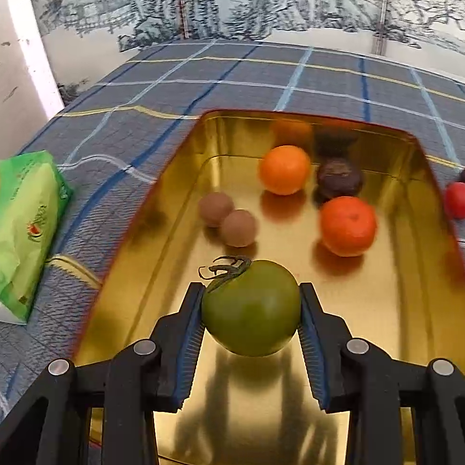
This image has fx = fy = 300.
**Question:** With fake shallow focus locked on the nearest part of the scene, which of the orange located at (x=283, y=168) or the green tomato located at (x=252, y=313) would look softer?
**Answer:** the orange

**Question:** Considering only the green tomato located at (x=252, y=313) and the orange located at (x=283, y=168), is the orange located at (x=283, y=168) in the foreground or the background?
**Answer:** the background

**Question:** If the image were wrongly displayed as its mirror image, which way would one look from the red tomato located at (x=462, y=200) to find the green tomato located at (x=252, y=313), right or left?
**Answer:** right

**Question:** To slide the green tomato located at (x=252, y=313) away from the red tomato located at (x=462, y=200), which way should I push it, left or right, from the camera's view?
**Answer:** left

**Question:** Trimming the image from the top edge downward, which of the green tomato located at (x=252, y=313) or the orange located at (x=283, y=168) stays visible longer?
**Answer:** the green tomato

